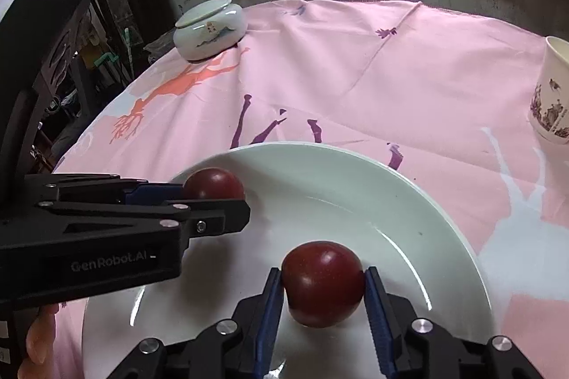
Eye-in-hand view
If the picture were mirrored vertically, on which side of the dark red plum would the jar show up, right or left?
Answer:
Left.
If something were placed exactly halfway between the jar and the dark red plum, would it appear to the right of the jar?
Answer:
Yes.
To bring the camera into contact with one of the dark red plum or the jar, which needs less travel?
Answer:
The dark red plum.
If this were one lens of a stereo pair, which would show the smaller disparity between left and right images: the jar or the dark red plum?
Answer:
The jar.
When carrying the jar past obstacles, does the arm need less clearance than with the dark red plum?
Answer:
No.
